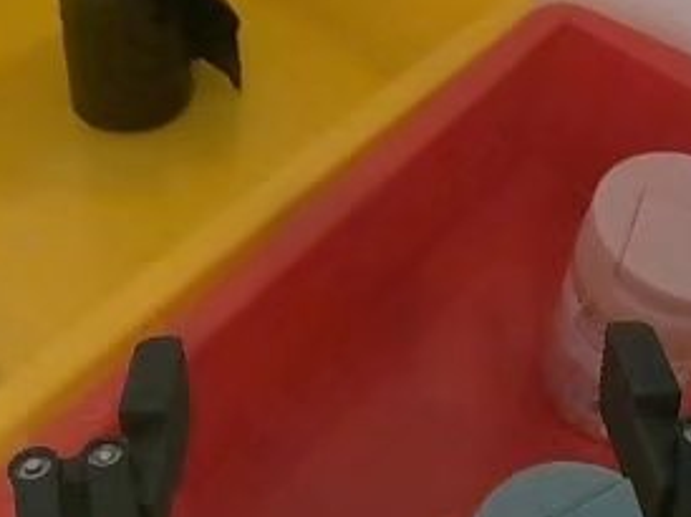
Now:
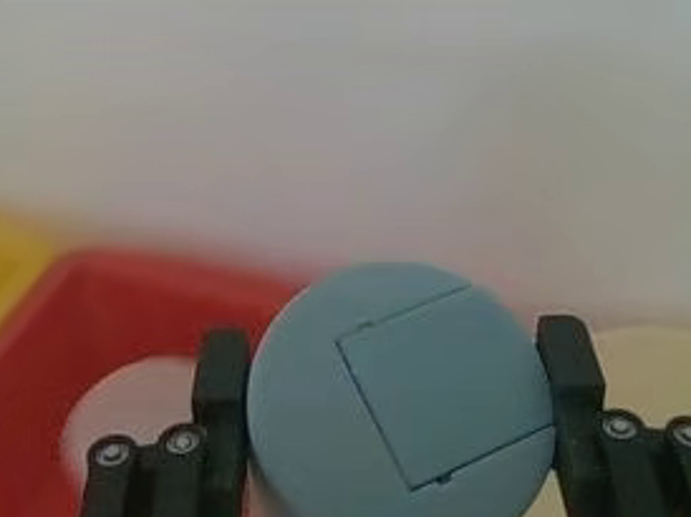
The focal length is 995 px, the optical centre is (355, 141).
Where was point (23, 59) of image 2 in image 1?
out of view
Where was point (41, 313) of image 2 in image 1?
[523, 59]
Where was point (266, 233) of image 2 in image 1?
out of view
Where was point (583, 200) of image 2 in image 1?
out of view
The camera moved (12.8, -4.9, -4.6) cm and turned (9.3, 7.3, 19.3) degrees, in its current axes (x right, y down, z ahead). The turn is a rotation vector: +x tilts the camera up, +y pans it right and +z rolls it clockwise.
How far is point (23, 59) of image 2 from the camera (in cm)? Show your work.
In image 1: out of view, so can't triangulate
Depth ≈ 37.6 cm
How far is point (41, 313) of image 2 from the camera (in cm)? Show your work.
In image 1: (523, 59)
Lens distortion: small
Corrected for the turn = (523, 59) rotated by (-9.3, -7.3, -19.3) degrees = (387, 189)
Disparity in x = 387 - 41 = 346 px
Pixels from centre = 387 - 355 = 32 px
Depth = (focal length * move right - pixels from centre * move ahead) / disparity = (995 * 12.8 - 32 * (-4.6)) / 346 = (12736 - (-147.2)) / 346 = 12883.2 / 346 = 37.2 cm
